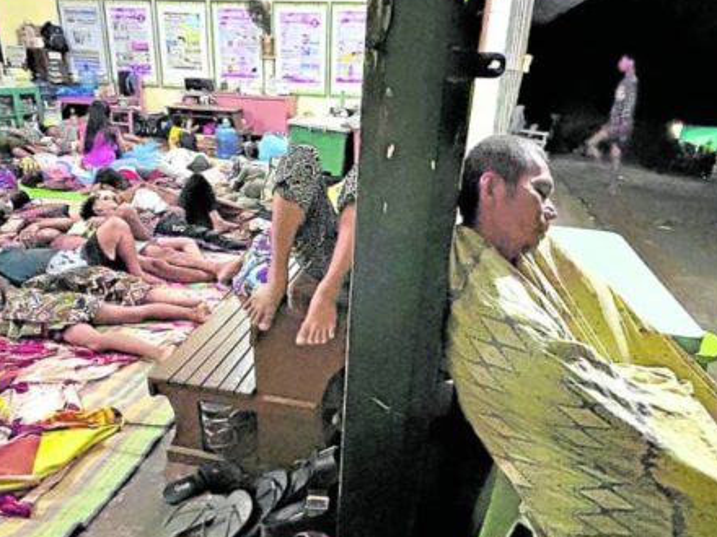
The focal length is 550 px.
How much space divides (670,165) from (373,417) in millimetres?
8455

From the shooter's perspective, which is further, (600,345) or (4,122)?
(4,122)

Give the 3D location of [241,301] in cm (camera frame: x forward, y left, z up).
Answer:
(255, 55, -16)

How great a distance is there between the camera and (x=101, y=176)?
498 centimetres

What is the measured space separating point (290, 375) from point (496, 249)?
81 centimetres

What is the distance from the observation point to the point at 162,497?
5.86 ft

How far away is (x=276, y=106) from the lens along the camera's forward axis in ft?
26.0

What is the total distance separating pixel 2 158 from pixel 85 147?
93cm

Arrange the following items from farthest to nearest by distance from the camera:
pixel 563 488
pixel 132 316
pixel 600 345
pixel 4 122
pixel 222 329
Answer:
pixel 4 122 → pixel 132 316 → pixel 222 329 → pixel 600 345 → pixel 563 488

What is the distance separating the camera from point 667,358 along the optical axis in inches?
62.9

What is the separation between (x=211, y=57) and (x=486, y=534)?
818 cm

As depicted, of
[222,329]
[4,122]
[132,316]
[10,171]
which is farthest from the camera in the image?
[4,122]

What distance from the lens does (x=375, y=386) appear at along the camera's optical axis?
133 cm

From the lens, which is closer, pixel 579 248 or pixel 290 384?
pixel 290 384

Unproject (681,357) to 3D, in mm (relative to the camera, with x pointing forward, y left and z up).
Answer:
(1593, -855, -242)

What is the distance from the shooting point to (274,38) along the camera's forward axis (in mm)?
7904

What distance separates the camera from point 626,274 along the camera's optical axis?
2.30 metres

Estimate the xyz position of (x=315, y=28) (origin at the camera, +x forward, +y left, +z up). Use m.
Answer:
(7.80, 0.63, 3.30)

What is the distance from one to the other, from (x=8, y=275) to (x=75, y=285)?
402mm

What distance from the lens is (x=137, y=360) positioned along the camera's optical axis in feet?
8.41

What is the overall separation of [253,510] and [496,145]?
50.4 inches

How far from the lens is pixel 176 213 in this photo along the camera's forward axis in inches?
167

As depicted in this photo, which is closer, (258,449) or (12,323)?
(258,449)
